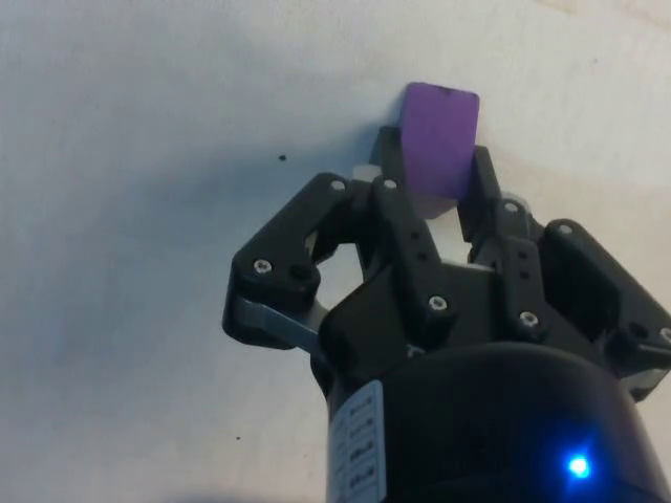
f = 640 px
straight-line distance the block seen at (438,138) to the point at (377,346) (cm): 12.6
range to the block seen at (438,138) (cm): 23.9
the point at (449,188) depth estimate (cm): 23.4
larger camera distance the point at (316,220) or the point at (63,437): point at (63,437)
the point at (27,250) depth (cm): 28.2
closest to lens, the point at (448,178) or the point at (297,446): point at (448,178)
